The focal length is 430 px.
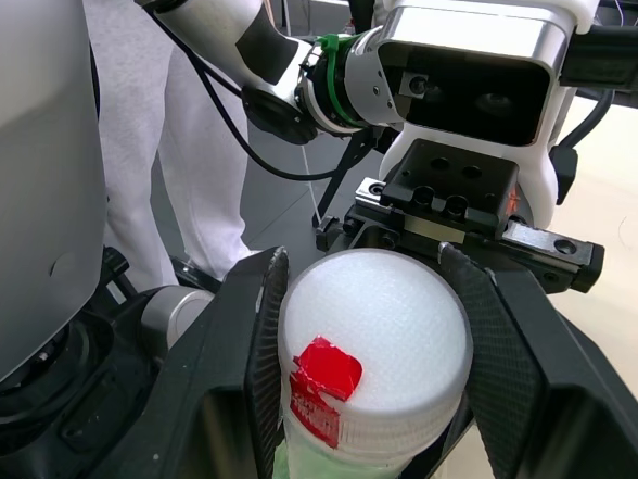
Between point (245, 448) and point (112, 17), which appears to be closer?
point (245, 448)

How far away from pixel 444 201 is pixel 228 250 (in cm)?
98.6

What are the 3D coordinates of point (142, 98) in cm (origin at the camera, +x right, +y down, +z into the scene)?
(-26.2, -20.9, 62.9)

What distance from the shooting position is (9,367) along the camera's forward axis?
0.253m

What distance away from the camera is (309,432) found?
0.083 meters

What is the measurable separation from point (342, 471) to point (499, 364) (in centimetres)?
4.1

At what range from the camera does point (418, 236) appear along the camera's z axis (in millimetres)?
131

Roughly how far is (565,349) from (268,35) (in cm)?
28.7

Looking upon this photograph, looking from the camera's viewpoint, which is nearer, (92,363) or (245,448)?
(245,448)

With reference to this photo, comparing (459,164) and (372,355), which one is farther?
(459,164)

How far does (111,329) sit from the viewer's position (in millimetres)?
381

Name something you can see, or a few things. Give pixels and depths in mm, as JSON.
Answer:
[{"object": "cap", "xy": [374, 337], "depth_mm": 78}]

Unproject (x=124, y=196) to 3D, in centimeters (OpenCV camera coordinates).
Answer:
(-32.1, -7.2, 70.5)

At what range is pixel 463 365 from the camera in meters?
0.076

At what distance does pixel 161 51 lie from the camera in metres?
0.615

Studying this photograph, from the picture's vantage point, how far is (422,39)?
95 millimetres

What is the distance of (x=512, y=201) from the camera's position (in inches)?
5.20

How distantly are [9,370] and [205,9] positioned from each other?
9.75 inches
